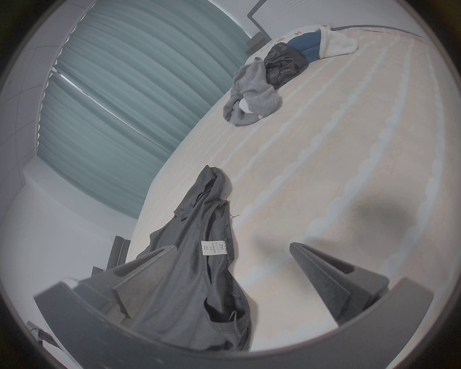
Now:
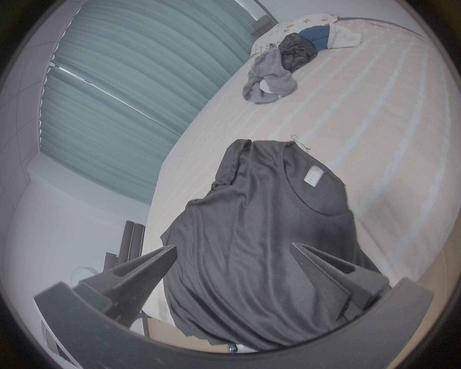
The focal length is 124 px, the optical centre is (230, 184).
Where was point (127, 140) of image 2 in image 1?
[119, 154]
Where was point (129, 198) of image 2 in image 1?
[120, 212]
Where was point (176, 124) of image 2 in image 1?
[168, 142]
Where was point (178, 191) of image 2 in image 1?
[155, 219]
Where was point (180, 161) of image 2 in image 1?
[164, 183]
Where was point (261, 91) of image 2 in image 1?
[241, 111]
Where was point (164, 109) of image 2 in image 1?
[157, 126]
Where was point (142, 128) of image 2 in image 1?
[135, 144]
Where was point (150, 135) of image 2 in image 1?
[142, 151]
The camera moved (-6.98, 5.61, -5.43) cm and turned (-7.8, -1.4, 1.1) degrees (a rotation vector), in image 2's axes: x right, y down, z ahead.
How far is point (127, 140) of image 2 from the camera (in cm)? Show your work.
Match in image 1: (119, 154)
Lens distortion: too large to triangulate
Estimated depth ≈ 134.1 cm
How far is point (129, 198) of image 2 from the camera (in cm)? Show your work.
Match in image 1: (120, 212)
Lens distortion: too large to triangulate
Estimated depth ≈ 206.7 cm
